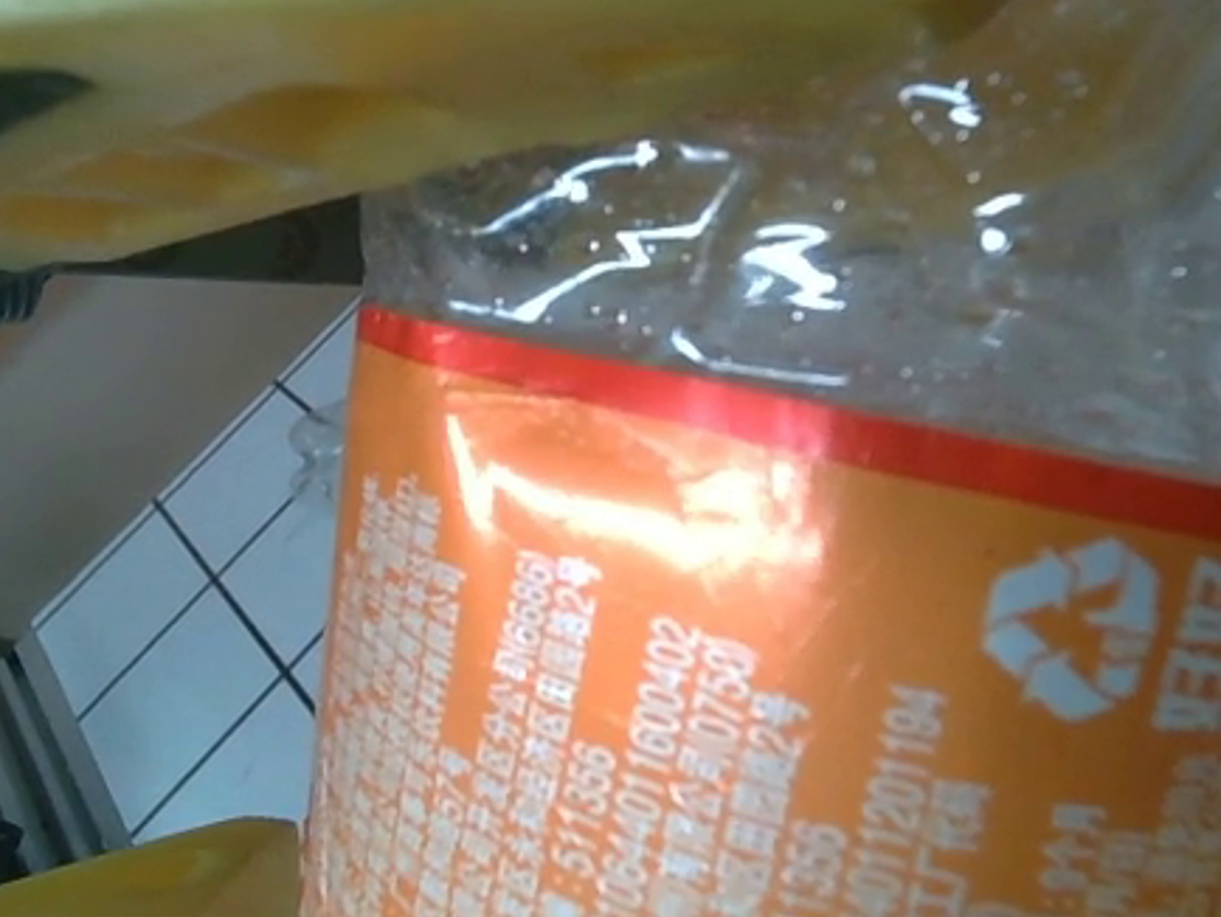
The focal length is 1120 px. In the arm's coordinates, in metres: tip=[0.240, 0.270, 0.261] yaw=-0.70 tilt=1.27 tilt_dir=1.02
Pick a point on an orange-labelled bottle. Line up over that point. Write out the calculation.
Orange-labelled bottle: at (808, 701)
Where the gripper would land: (662, 866)
Gap right in the image ≈ 0.026 m
Gap up in the image ≈ -0.014 m, after correcting for the viewing angle (in raw pixels, the point is above the landing spot)
Image right, in the arm's axes = (cos(yaw), sin(yaw)) = (cos(-0.70), sin(-0.70)) = (0.765, -0.644)
Image up, in the arm's axes = (-sin(yaw), cos(yaw)) = (0.644, 0.765)
Move = gap right · image right + gap up · image up = 0.026 · (0.765, -0.644) + (-0.014) · (0.644, 0.765) = (0.011, -0.027) m
Goal = tip + move = (0.240, 0.270) + (0.011, -0.027) = (0.251, 0.243) m
Distance to move = √(0.011² + (-0.027)²) = 0.029 m
Lined up already (within 0.02 m)? 0.029 ≥ 0.02, so no
